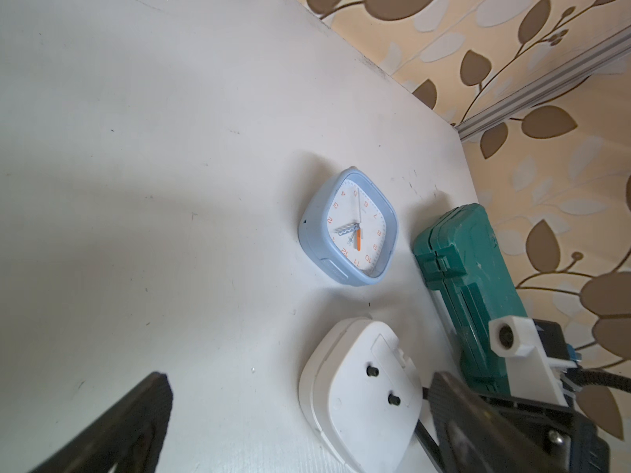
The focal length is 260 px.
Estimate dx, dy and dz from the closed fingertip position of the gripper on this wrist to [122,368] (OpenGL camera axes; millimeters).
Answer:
(-100, -16, -42)

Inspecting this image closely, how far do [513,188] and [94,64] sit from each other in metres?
0.804

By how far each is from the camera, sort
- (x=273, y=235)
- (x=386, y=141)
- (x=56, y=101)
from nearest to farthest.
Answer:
(x=56, y=101)
(x=273, y=235)
(x=386, y=141)

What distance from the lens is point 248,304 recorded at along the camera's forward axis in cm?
19.5

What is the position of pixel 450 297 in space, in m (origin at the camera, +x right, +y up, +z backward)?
(0.174, -0.075, -0.355)

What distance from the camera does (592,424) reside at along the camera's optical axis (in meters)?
0.185

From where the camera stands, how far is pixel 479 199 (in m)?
0.723

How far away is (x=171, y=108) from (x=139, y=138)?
38 mm

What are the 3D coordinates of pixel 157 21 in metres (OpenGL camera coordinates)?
(-0.129, 0.165, -0.208)

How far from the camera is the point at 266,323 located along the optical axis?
0.657 ft

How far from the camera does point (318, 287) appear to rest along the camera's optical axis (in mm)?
245

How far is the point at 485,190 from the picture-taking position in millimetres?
715

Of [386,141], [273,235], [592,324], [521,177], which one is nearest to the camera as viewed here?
[273,235]

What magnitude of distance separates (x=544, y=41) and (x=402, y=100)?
298 millimetres

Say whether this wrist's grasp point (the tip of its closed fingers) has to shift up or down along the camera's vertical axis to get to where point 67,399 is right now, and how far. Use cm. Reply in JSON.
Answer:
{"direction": "down", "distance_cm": 2.3}

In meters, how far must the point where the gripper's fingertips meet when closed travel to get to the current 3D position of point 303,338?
0.128

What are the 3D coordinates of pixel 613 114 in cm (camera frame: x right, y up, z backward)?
(58.9, 22.7, -56.0)

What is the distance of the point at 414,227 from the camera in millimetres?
401

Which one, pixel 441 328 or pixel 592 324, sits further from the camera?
pixel 592 324

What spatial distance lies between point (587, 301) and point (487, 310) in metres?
0.376

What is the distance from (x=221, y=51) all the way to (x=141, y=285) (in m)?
0.214

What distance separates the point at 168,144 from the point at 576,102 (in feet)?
2.660

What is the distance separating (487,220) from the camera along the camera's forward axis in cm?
45.6

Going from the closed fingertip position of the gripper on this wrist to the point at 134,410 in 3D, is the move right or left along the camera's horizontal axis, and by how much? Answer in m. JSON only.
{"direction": "left", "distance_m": 0.046}

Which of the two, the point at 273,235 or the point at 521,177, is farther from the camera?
the point at 521,177

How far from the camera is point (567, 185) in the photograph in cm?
59.9

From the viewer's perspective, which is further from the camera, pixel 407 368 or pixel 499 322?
pixel 499 322
